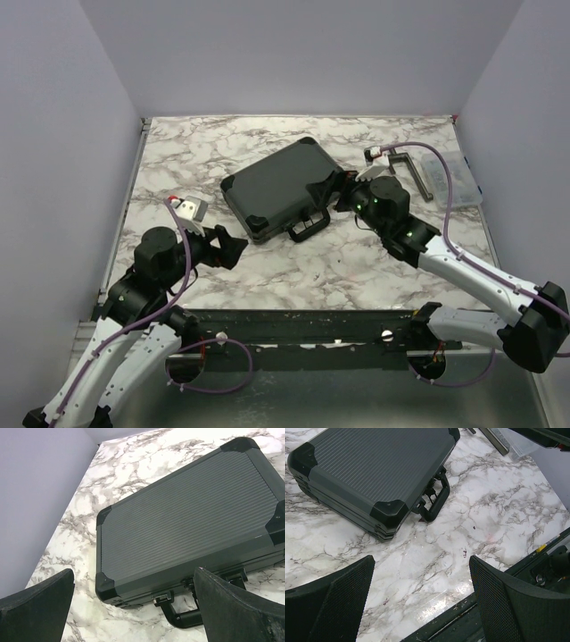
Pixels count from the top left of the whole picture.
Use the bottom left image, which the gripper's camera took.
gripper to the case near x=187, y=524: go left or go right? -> right
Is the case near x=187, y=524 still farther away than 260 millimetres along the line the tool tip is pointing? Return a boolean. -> False
